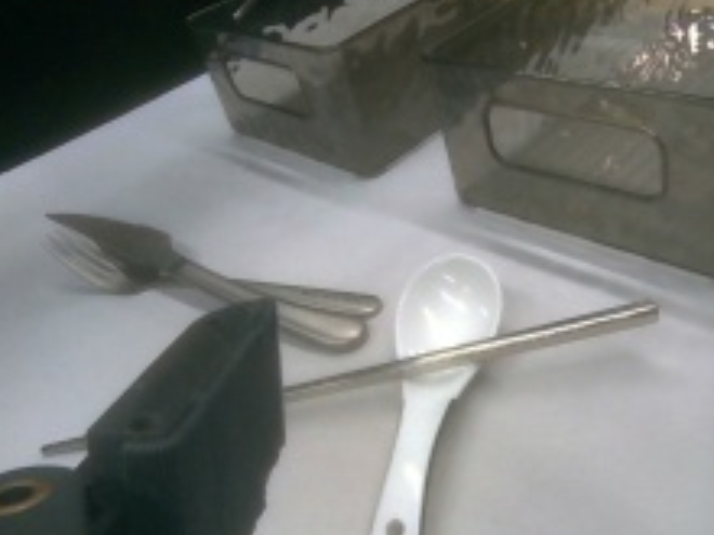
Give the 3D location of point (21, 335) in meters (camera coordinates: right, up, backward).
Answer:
(-0.162, -0.034, -0.364)

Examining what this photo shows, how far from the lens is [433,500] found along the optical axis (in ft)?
0.720

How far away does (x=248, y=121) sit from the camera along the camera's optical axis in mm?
467

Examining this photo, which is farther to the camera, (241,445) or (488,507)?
(488,507)

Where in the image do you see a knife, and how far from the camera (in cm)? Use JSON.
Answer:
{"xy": [180, 273], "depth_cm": 35.5}

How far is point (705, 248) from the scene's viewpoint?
25.2 cm

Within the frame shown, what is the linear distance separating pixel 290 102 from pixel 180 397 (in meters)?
0.353

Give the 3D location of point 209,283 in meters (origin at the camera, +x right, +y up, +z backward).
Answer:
(-0.068, -0.008, -0.343)

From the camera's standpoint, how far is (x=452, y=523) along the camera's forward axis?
8.32 inches

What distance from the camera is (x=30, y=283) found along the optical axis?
0.402 meters

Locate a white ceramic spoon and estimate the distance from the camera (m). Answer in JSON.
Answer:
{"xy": [423, 393], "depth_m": 0.241}

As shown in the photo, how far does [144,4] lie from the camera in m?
1.102

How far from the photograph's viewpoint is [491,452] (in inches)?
8.97

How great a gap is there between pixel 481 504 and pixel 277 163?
11.00 inches

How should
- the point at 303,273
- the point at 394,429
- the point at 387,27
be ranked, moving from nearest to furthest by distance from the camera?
the point at 394,429
the point at 303,273
the point at 387,27

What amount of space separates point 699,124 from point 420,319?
123mm

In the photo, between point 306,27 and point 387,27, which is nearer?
point 387,27

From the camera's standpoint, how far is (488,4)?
407 millimetres

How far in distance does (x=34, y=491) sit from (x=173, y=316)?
28.0 centimetres
